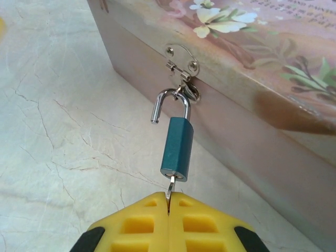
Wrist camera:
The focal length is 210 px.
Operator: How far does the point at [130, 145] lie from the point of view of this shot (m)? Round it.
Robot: Approx. 0.16 m.
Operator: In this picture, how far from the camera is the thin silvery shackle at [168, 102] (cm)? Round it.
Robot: Approx. 15 cm.
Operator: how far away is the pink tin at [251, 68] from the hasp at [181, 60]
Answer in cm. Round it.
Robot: Approx. 4 cm.
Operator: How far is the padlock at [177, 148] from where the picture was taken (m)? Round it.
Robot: Approx. 0.09 m.
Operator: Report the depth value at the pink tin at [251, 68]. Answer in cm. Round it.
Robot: Approx. 8 cm.
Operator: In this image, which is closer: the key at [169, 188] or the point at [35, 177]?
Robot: The key at [169, 188].
